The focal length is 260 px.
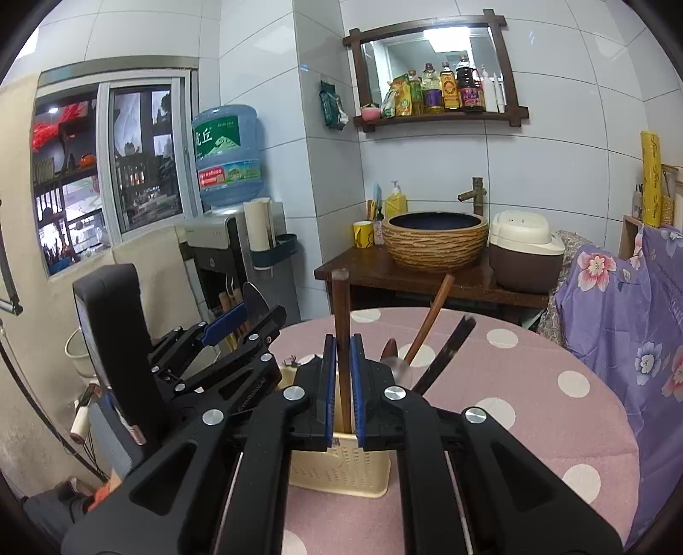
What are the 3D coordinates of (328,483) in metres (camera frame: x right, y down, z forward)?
(-0.015, 0.231, 0.225)

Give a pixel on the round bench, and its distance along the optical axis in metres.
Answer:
[534,384], 0.322 metres

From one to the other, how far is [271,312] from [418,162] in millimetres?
1070

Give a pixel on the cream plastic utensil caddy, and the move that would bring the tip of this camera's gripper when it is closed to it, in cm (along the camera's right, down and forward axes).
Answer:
(342,465), offset (-0.1, 13.7, 6.4)

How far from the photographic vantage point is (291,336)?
569 mm

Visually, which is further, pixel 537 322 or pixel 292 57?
pixel 292 57

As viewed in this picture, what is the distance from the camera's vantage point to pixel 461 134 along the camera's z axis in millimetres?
898

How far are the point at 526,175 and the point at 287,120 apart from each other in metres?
0.971

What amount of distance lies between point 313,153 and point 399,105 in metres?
0.427

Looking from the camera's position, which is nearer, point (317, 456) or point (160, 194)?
point (317, 456)

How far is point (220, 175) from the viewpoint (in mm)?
801

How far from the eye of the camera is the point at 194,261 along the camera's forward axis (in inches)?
38.73

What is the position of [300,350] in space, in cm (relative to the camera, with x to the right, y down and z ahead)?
(-8.5, 15.2, 51.9)

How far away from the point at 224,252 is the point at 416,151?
885 millimetres

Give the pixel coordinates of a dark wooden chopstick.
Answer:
(342, 325)

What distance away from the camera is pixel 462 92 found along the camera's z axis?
0.736 metres

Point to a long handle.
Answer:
(430, 318)

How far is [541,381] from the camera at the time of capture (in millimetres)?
322

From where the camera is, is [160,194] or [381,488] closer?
[381,488]

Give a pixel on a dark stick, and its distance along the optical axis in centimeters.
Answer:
(444, 359), 13.0 centimeters

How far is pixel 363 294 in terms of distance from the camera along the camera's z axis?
0.982 m

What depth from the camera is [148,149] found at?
80.3cm
